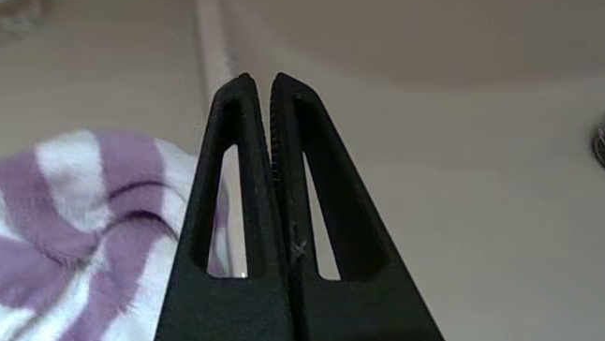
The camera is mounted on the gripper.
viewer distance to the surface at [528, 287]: 36.9 centimetres
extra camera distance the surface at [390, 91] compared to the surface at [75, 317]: 24.3 centimetres
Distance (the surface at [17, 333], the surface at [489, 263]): 26.5 centimetres
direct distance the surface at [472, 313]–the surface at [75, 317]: 21.7 centimetres
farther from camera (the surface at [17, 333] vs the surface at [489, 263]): the surface at [489, 263]
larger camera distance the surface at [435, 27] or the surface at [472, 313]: the surface at [435, 27]
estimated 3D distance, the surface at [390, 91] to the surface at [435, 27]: 5.8 centimetres
